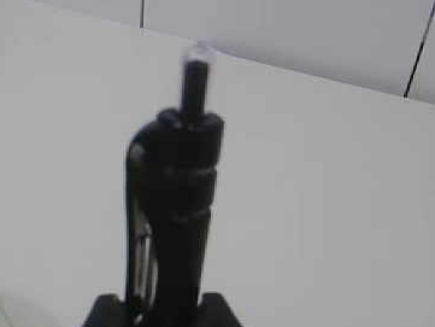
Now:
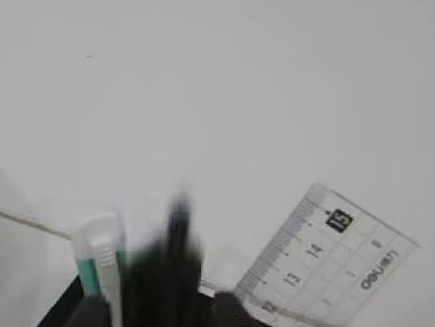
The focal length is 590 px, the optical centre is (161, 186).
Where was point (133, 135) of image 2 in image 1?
hidden
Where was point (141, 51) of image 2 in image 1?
hidden
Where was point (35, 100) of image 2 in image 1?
[87, 257]
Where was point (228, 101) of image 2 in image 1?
[249, 271]
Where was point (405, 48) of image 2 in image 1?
[401, 234]
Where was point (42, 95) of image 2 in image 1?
[93, 253]
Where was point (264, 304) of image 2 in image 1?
out of view
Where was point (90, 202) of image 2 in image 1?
out of view
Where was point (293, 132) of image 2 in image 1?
[304, 304]
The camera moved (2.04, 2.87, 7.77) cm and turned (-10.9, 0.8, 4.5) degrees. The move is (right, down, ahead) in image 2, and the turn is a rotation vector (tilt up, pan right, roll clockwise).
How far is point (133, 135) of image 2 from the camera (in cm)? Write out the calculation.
Same point in image 1: hidden, so can't triangulate
Estimated depth ≈ 37.8 cm
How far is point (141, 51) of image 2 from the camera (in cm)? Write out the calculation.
Same point in image 1: hidden, so can't triangulate
Estimated depth ≈ 44.6 cm
